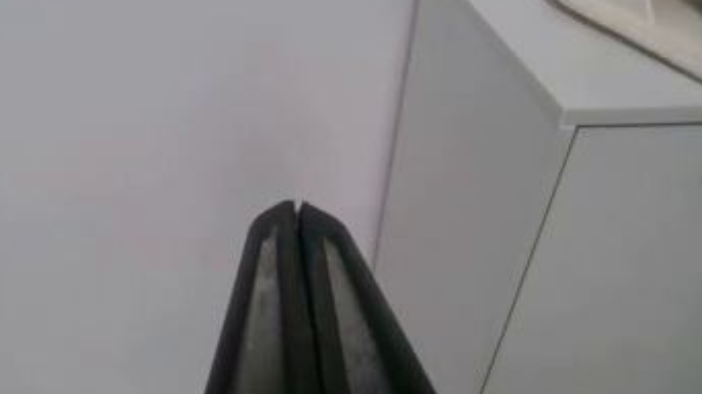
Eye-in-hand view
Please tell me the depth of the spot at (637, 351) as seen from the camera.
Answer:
Roughly 38.9 cm from the viewpoint.
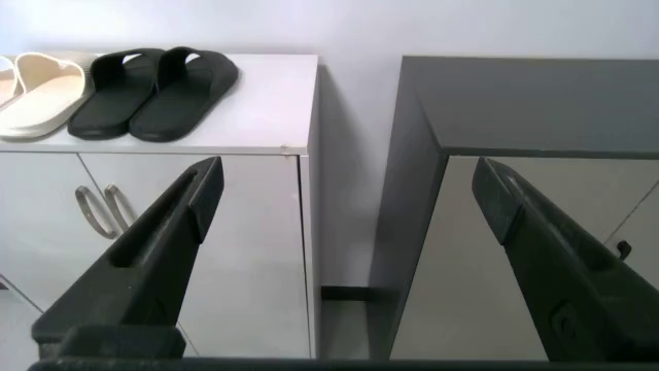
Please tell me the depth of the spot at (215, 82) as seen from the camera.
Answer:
Roughly 52.1 cm from the viewpoint.
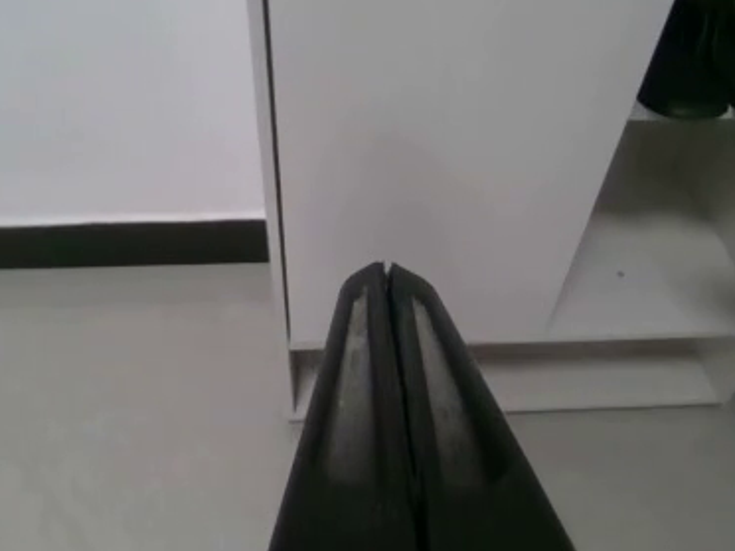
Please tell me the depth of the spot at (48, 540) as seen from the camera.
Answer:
Roughly 48.8 cm from the viewpoint.
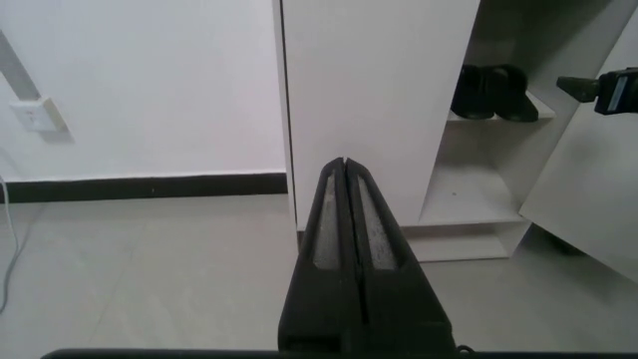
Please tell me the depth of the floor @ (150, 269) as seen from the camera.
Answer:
Roughly 59.9 cm from the viewpoint.
